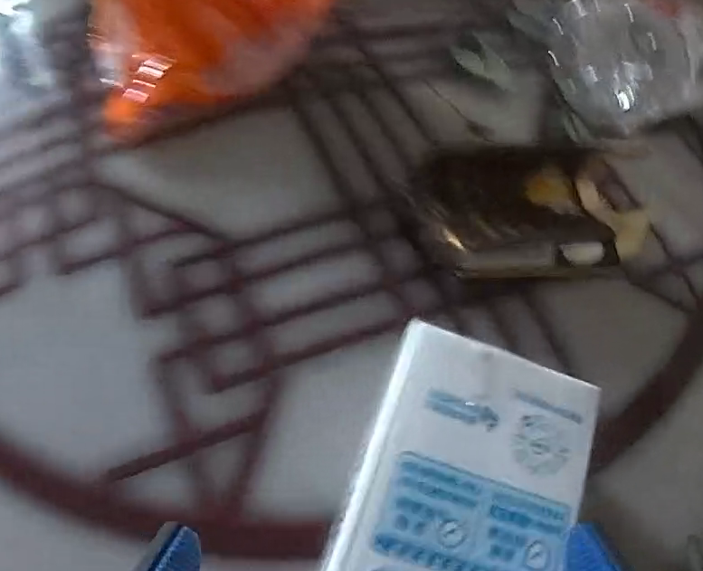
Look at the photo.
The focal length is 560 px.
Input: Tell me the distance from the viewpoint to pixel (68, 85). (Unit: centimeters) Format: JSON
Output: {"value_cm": 22.5}
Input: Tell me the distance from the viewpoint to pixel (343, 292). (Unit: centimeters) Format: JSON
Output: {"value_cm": 17.9}
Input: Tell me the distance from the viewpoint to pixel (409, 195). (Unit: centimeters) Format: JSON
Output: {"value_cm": 18.8}
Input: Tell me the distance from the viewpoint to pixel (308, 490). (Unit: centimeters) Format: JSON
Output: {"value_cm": 14.6}
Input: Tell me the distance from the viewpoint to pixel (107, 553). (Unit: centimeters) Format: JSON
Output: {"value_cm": 13.0}
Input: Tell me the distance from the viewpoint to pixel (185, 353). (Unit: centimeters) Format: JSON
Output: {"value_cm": 16.3}
